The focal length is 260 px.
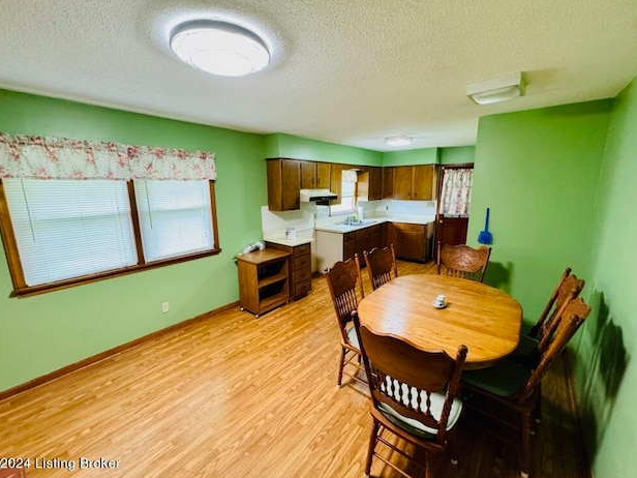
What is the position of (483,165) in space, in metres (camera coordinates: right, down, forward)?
(1.78, -0.80, 2.79)

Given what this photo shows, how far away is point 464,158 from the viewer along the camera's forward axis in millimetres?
5040

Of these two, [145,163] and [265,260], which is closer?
[145,163]

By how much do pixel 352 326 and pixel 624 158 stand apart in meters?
2.44

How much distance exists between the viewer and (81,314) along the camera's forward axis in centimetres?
235

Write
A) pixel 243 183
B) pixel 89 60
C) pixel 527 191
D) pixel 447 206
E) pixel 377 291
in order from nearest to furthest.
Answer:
pixel 89 60
pixel 377 291
pixel 527 191
pixel 243 183
pixel 447 206

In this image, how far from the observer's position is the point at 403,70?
5.19 feet

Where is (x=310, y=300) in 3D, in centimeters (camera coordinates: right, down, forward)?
(-11, 89, 376)

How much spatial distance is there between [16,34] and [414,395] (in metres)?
2.62

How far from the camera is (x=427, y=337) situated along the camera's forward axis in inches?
59.5

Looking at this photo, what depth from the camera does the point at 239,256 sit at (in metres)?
3.42

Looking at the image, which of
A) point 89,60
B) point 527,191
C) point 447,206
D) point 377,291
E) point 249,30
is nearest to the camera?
point 249,30

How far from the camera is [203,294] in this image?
3.23m

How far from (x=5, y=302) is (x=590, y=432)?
13.5ft

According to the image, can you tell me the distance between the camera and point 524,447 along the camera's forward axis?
144 centimetres

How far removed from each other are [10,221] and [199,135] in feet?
5.76

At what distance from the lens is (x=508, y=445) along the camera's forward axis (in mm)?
1637

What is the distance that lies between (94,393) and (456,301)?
2.97m

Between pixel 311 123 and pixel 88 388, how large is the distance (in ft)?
10.8

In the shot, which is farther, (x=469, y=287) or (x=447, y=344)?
(x=469, y=287)

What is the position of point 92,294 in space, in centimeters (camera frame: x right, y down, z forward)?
(-209, 51, 239)

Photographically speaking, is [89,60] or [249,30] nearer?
[249,30]

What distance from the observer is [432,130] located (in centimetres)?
348
